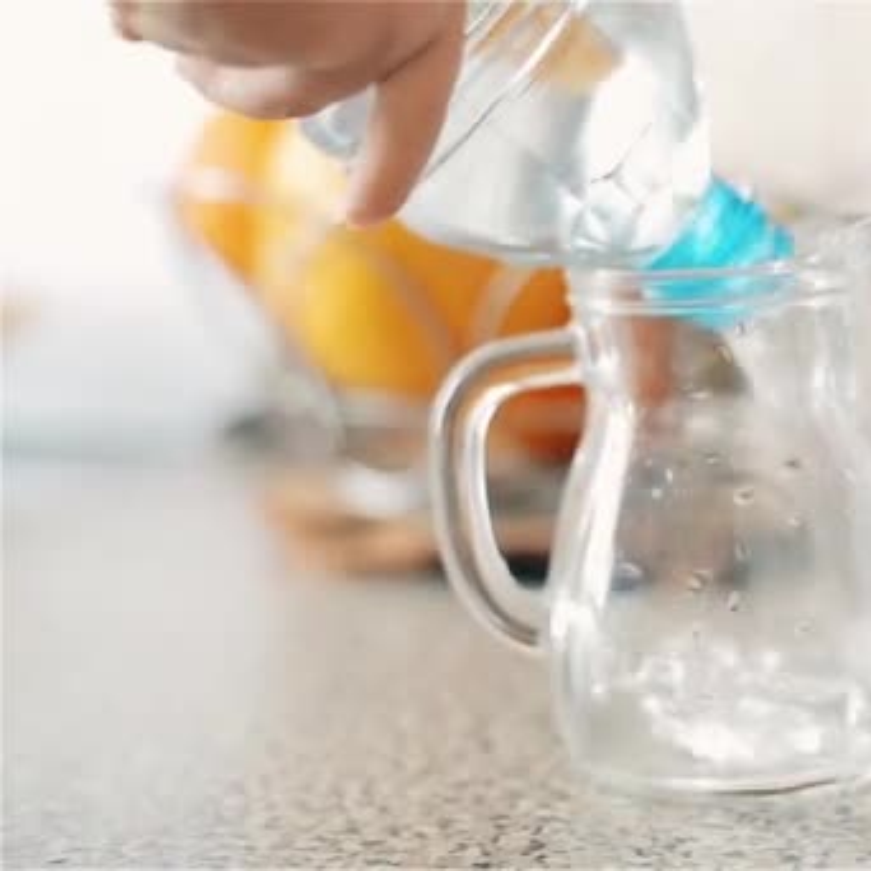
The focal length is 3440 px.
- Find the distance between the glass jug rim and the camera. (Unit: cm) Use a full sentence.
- Looking through the camera, the glass jug rim is about 81.7cm away.
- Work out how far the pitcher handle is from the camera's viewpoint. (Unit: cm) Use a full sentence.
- The pitcher handle lies at roughly 84.7cm from the camera.
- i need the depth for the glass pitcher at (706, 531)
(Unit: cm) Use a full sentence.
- The photo places the glass pitcher at (706, 531) at a depth of 84.0cm.
